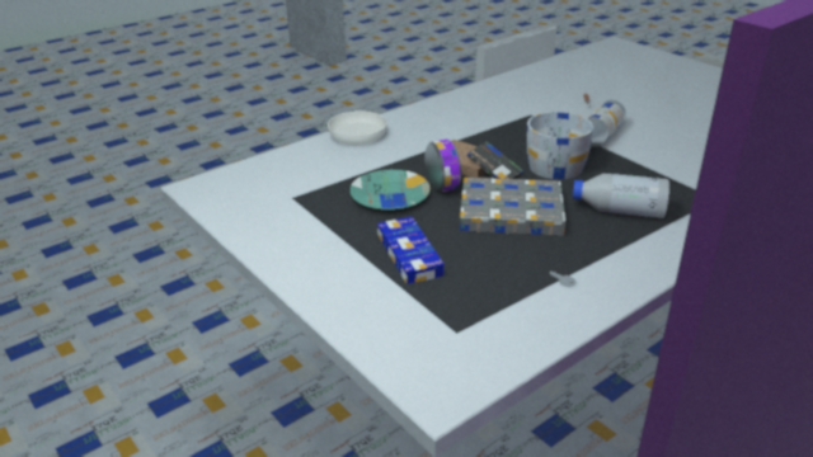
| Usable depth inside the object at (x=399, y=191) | 1 cm |
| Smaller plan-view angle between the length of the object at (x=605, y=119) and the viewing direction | 34° |
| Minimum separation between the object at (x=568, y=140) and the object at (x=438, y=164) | 14 cm |
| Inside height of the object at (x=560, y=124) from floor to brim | 7 cm |
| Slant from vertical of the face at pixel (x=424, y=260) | 88° |
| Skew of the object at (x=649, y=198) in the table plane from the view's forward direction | 76° |
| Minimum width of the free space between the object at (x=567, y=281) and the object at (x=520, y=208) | 10 cm |
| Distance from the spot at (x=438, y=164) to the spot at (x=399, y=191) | 9 cm |
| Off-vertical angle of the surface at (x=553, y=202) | 90° |
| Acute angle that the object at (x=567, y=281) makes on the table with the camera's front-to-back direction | 42° |
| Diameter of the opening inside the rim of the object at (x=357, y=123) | 11 cm |
